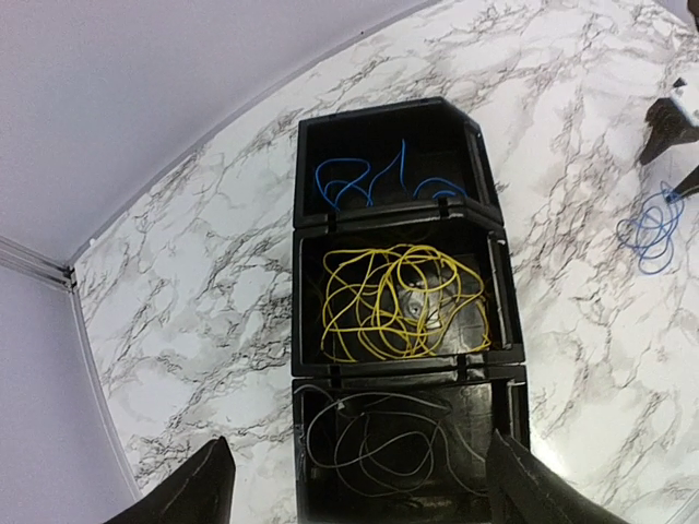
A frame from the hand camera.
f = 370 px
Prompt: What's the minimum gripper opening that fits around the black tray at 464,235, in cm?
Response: Roughly 11.9 centimeters.

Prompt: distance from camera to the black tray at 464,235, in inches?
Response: Roughly 11.8 inches.

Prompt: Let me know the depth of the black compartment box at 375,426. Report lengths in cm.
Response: Roughly 31.0 centimeters.

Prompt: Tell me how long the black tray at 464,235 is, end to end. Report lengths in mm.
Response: Roughly 180 millimeters.

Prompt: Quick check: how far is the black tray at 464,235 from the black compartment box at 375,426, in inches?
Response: Roughly 7.3 inches.

